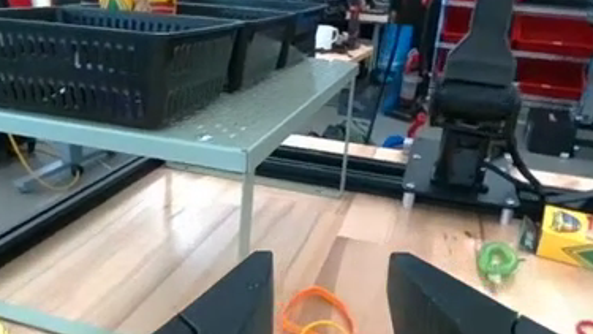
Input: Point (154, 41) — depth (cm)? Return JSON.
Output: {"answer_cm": 25.2}
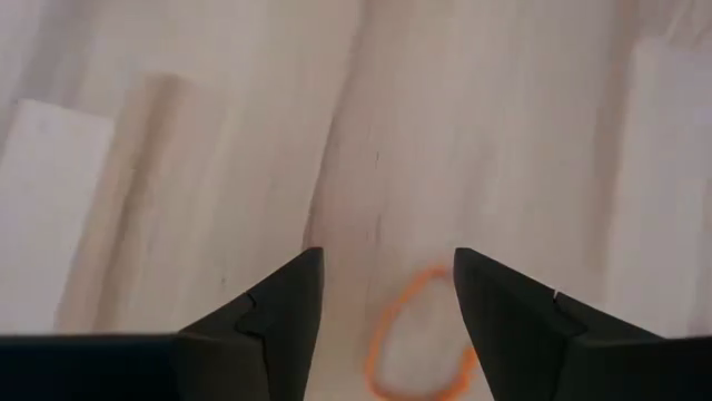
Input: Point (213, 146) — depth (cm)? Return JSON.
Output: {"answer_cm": 15.8}
